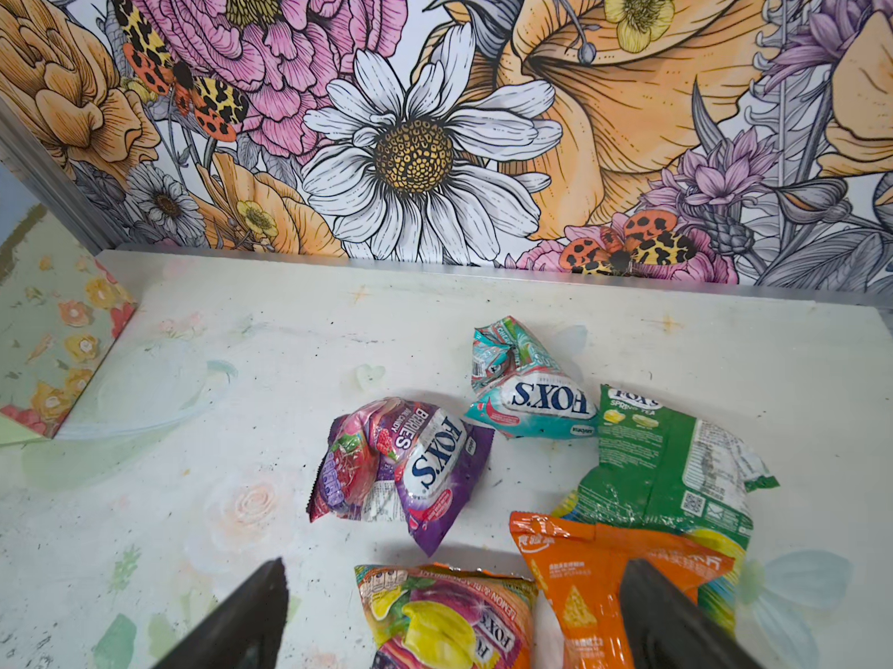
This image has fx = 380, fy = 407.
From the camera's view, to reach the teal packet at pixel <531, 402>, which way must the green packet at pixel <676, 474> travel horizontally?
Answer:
Left.
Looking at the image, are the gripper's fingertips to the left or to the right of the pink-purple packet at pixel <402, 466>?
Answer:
Right.
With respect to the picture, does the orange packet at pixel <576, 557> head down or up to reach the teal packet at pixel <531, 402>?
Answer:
Up.
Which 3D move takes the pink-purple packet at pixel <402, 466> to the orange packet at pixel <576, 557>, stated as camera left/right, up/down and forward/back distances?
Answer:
11.2 centimetres to the right / 3.6 centimetres down / 5.8 centimetres back.
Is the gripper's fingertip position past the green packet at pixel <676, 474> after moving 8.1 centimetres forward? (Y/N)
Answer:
N.
